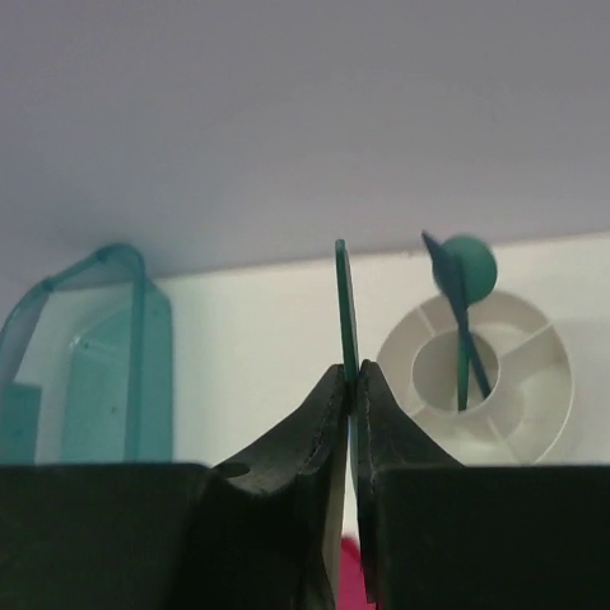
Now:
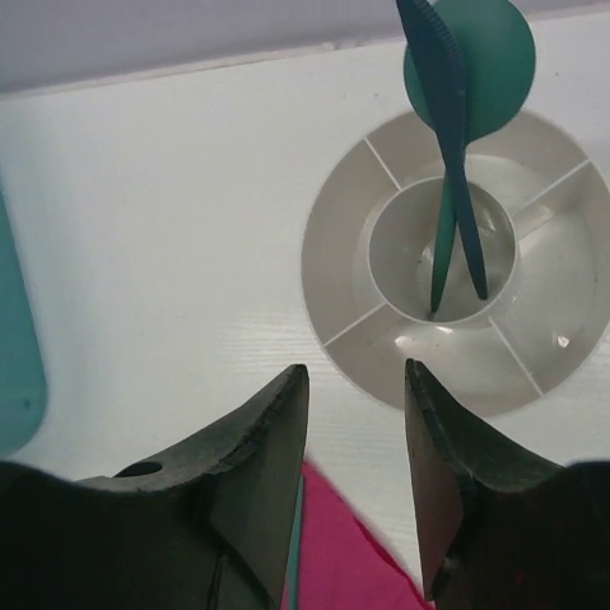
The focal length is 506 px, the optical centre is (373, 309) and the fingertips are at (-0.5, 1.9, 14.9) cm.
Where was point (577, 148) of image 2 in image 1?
[544, 318]
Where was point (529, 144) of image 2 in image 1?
[519, 316]
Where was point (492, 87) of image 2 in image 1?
[474, 280]
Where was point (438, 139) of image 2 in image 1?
[452, 306]
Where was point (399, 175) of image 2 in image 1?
[436, 329]
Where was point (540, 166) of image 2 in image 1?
[527, 329]
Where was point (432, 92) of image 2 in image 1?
[445, 282]
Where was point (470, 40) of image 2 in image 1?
[461, 257]
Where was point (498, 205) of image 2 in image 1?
[492, 347]
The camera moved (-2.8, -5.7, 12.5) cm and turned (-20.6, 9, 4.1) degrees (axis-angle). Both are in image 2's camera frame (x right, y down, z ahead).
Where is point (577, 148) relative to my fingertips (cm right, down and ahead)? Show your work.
Match in image 1: (544, 318)
Lens distortion: small
Corrected for the turn = (544, 318) rotated by (20.6, -9, -4.1) degrees = (460, 122)
Disparity in x = 460 − 577 = -117 px
Pixels from centre = 460 − 373 = 87 px
Depth = (focal length × move right − pixels from centre × move ahead) / disparity = (506 × (-2.8) − 87 × 12.5) / (-117) = (-1416.8 − 1087.5) / (-117) = -2504.3 / (-117) = 21.4 cm
Right of the camera = (x − centre x) × depth / focal length = (577 − 373) × 21.4 / 506 = 8.6 cm
Down from the camera = (y − centre y) × depth / focal length = (148 − 309) × 21.4 / 506 = -6.8 cm
From the fingertips = (right, down, depth) − fingertips = (8.6, -6.8, 21.4) − (-0.5, 1.9, 14.9) = (9.1, -8.7, 6.5) cm
Is that point where the fingertips would close? no
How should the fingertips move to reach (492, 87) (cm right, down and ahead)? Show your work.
Match in image 1: (474, 280)
Lens distortion: small
Corrected for the turn = (474, 280) rotated by (20.6, -9, -4.1) degrees = (389, 82)
Disparity in x = 389 − 492 = -103 px
Pixels from centre = 389 − 373 = 16 px
Depth = (focal length × move right − pixels from centre × move ahead) / disparity = (506 × (-2.8) − 16 × 12.5) / (-103) = (-1416.8 − 200) / (-103) = -1616.8 / (-103) = 15.7 cm
Right of the camera = (x − centre x) × depth / focal length = (492 − 373) × 15.7 / 506 = 3.7 cm
Down from the camera = (y − centre y) × depth / focal length = (87 − 309) × 15.7 / 506 = -6.9 cm
From the fingertips = (right, down, depth) − fingertips = (3.7, -6.9, 15.7) − (-0.5, 1.9, 14.9) = (4.2, -8.8, 0.8) cm
Is that point where the fingertips would close? no
